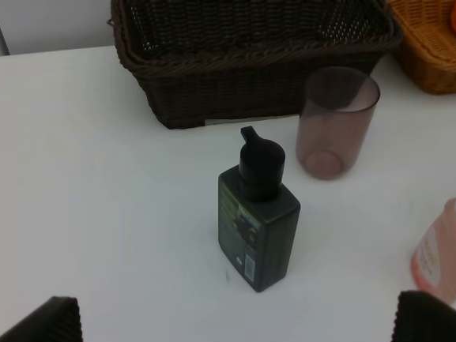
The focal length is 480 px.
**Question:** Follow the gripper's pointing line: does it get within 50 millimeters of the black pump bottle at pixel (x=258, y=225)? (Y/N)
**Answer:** N

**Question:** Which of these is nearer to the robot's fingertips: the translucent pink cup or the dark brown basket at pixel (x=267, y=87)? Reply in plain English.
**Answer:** The hand is nearer to either the translucent pink cup or the dark brown basket, and that one is the translucent pink cup.

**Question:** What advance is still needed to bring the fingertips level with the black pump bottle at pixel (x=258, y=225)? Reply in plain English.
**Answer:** The remaining forward travel before the fingers are even with the black pump bottle at pixel (x=258, y=225) is 202 millimeters.

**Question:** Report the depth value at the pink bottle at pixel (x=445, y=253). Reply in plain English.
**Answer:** The distance between the lens and the pink bottle at pixel (x=445, y=253) is 369 millimeters.

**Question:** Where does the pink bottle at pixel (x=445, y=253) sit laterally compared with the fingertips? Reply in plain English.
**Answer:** The side offset from the fingertips to the pink bottle at pixel (x=445, y=253) works out to 166 millimeters right.

